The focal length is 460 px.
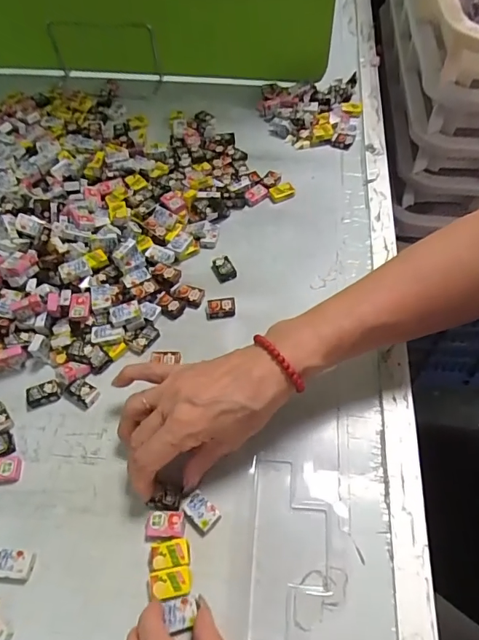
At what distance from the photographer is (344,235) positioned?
18.82 inches

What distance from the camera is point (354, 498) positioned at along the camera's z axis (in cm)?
33.1

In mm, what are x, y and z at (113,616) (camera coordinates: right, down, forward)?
(-83, 195, 302)

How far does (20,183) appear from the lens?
1.591 ft

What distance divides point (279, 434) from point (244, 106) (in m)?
0.476

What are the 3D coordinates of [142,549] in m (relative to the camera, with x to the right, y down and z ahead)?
(-0.068, 0.160, 0.320)

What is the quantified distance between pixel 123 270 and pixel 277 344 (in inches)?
7.68

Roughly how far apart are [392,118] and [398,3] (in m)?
0.198

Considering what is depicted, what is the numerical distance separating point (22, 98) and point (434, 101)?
53.9 centimetres

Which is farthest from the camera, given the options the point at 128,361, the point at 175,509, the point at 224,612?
the point at 128,361

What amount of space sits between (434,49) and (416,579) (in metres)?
0.593

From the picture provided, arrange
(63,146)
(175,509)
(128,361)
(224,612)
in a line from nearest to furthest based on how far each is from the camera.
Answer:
1. (224,612)
2. (175,509)
3. (128,361)
4. (63,146)

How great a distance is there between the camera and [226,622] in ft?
0.963

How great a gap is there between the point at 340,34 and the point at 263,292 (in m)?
0.570

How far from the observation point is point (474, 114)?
51.9cm

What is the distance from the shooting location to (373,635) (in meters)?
0.287

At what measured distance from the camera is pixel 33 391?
0.385 m

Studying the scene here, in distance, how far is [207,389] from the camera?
30.3 cm

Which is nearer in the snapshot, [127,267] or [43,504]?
[43,504]

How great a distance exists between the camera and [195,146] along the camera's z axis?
553 mm

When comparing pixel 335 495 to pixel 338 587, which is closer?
pixel 338 587

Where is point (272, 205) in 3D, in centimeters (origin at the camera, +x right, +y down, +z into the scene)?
(3.7, -12.8, 50.9)

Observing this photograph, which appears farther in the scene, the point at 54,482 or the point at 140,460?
the point at 54,482
